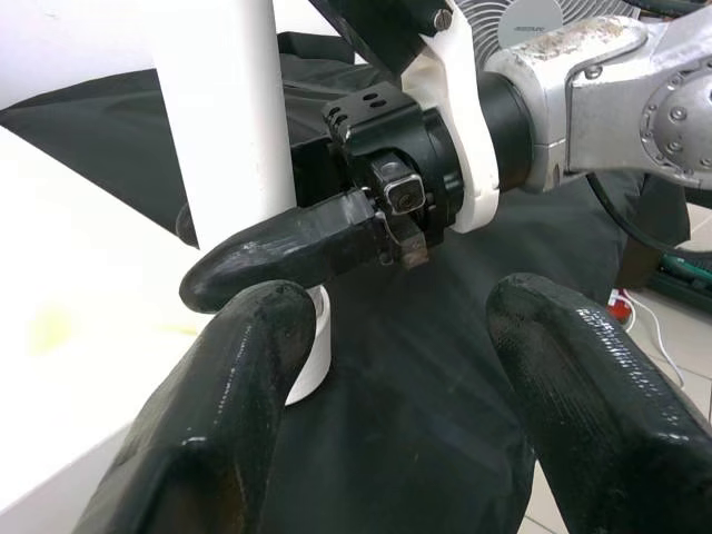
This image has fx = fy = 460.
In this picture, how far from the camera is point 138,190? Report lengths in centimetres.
~30.9 centimetres
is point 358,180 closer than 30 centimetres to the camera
yes
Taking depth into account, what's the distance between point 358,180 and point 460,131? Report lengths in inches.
~1.5 inches
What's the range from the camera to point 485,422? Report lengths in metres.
~0.199 metres
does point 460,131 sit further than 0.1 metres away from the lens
yes
